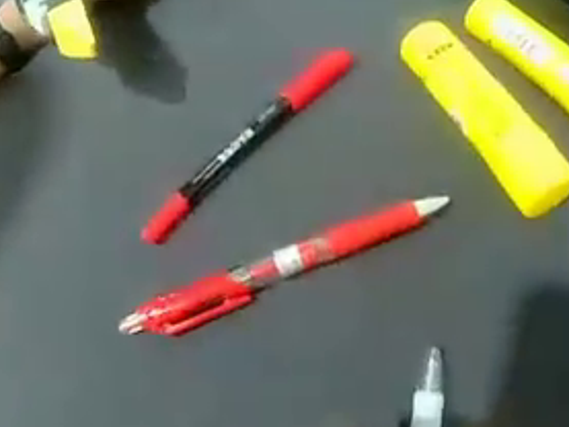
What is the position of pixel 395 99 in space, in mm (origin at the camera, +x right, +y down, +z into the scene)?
(54, -58, 209)

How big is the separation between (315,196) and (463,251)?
67mm

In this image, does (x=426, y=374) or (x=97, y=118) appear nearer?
(x=426, y=374)

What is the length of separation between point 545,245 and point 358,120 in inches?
4.16

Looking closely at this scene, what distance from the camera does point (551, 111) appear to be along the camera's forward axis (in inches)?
7.51

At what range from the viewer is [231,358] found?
162mm

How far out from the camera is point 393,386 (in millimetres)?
144

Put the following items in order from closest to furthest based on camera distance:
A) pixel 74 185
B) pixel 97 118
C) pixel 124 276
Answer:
pixel 124 276, pixel 74 185, pixel 97 118

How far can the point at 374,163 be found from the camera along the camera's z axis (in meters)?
0.19

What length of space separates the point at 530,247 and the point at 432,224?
43 mm

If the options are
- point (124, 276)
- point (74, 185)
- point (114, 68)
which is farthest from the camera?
point (114, 68)

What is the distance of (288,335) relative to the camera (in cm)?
16.2

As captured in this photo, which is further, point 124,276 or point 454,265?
point 124,276

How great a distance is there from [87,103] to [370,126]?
0.18m

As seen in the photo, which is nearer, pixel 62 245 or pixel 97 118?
pixel 62 245

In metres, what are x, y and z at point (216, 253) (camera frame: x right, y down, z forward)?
(-0.030, 0.016, 0.185)

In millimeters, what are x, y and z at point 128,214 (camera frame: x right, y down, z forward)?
(-78, -1, 205)

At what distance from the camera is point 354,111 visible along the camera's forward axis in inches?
8.24

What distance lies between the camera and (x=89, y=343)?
177mm

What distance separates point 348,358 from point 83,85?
245 millimetres

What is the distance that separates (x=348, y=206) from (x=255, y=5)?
0.565ft

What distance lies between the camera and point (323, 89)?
0.714 feet

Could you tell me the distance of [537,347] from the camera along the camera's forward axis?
0.14 m
